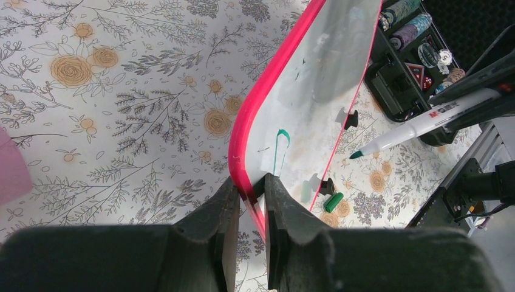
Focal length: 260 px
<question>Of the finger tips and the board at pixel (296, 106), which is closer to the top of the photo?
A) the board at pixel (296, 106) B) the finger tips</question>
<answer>A</answer>
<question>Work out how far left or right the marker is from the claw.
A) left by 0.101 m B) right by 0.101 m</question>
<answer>B</answer>
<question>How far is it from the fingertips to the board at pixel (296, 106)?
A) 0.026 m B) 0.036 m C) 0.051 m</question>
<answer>C</answer>
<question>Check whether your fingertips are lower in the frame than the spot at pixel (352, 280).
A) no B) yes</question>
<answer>A</answer>
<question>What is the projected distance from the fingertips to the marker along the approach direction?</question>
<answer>0.020 m</answer>
